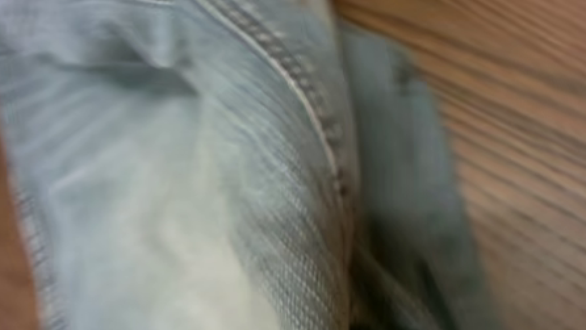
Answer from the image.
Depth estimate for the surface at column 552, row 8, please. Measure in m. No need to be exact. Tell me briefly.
Around 0.20m.
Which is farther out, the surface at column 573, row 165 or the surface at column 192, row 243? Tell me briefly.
the surface at column 192, row 243
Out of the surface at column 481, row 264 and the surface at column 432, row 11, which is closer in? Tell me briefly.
The surface at column 481, row 264, I think.
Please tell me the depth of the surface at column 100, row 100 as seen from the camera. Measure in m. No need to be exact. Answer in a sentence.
It's about 0.29m away.
